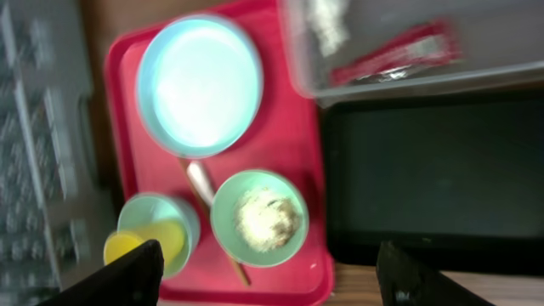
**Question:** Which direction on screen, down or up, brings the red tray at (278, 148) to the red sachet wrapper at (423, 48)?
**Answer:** Up.

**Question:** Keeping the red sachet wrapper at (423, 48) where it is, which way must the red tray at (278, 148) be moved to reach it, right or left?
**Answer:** Right.

